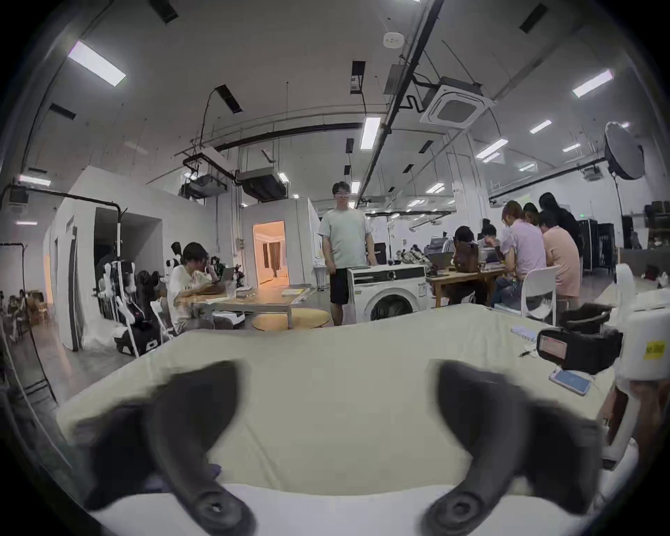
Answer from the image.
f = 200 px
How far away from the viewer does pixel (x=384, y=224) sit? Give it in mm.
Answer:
around 8189 millimeters
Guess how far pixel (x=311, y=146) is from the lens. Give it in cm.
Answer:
around 633.3 centimeters
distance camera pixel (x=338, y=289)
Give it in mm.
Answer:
around 2002 millimeters
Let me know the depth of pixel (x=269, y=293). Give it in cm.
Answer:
around 144.9 centimeters
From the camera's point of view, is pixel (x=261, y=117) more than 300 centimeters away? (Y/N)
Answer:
Y
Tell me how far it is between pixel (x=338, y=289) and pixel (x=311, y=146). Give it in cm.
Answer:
around 643.3 centimeters
